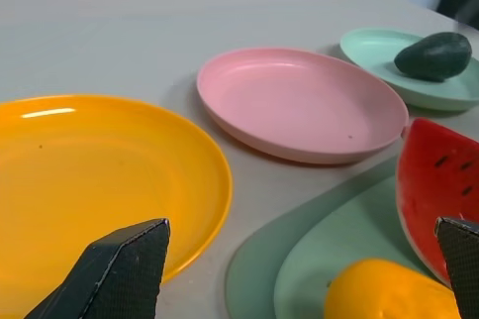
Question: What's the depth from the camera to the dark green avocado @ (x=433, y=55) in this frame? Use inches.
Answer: 16.7 inches.

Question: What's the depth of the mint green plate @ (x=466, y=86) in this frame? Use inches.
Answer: 17.7 inches.

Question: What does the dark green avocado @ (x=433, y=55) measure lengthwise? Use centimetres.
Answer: 7.7 centimetres.

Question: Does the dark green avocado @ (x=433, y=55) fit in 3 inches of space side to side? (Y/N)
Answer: Y.

